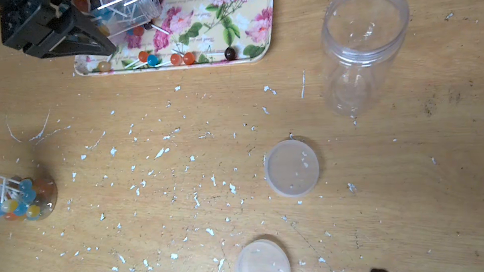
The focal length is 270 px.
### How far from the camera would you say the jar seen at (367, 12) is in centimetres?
18.2 centimeters

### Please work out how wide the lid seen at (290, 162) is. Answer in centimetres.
5.4 centimeters

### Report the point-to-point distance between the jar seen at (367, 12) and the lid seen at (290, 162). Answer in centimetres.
14.3 centimeters

